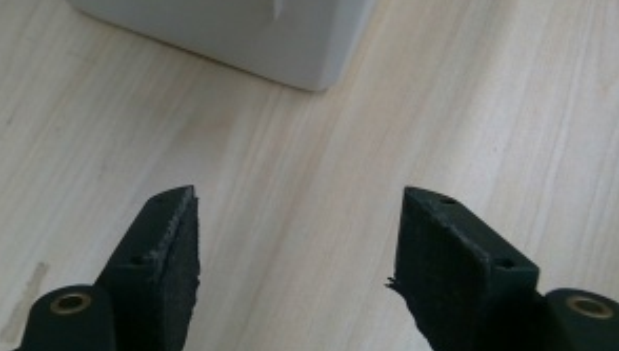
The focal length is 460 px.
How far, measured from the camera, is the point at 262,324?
205mm

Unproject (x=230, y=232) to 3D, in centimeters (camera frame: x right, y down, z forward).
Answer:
(-3.8, 2.7, 21.6)

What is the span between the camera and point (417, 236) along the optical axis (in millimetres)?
96

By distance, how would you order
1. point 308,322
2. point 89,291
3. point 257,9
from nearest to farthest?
1. point 89,291
2. point 257,9
3. point 308,322

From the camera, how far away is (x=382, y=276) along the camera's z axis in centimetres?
21.5

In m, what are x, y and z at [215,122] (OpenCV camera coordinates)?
(-0.048, -0.027, 0.230)

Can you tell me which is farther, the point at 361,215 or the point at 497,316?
the point at 361,215

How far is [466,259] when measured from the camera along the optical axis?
0.261 ft

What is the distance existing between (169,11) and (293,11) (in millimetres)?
68

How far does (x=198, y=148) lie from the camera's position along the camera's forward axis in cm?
22.5

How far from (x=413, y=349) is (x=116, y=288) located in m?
0.169

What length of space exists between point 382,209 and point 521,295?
0.493ft

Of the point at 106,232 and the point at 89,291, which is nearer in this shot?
the point at 89,291

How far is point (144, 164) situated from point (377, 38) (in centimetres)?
13.9

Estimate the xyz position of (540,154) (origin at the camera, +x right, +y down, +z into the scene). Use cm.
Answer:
(11.2, -1.0, 23.8)

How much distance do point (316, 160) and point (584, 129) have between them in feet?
0.441

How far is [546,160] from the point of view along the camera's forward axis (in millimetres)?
237

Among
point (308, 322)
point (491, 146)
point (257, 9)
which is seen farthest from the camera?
point (491, 146)

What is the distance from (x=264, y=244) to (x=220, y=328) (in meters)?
0.043

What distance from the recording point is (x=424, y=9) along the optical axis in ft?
0.849

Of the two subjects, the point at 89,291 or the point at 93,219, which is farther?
the point at 93,219

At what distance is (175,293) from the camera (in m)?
0.079

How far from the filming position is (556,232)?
0.744 feet
